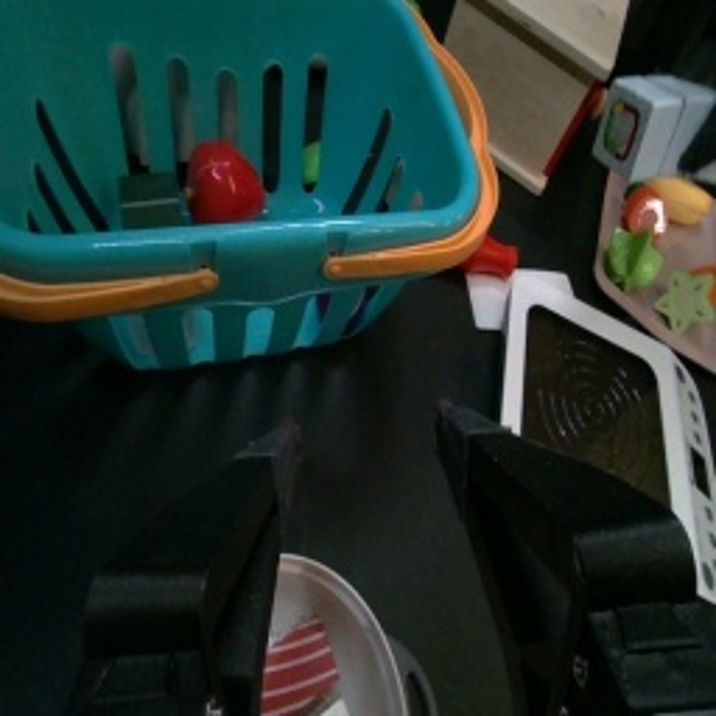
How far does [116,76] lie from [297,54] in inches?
4.84

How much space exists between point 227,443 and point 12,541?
0.12 metres

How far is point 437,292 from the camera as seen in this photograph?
0.38 meters

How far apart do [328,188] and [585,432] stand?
0.26m

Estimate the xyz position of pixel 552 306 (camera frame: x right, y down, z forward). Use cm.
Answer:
(16.8, -3.6, 38.0)

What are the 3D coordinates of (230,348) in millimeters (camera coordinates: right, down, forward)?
(-79, -6, 270)

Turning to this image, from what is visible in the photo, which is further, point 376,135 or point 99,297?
point 376,135

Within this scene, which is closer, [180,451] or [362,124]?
[180,451]

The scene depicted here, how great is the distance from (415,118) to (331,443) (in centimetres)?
17.2

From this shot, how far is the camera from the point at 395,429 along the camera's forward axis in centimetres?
31.4

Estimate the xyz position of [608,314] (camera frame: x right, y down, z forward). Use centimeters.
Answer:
(24.1, -3.4, 42.2)

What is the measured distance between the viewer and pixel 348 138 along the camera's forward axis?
13.89 inches

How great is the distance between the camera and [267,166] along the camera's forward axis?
368 millimetres

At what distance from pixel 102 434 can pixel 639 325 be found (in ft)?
1.51

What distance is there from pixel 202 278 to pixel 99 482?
5.63 inches

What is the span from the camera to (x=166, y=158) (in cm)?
33.0

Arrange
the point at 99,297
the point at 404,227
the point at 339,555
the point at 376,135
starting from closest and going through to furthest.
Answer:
the point at 99,297, the point at 404,227, the point at 339,555, the point at 376,135

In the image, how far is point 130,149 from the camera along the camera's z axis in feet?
1.05

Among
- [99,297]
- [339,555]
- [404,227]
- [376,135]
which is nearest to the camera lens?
[99,297]

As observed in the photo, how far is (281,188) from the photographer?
37.5 centimetres

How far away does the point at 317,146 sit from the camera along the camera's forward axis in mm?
371

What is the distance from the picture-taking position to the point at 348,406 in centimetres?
31.2

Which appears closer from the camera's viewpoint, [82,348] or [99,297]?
[99,297]
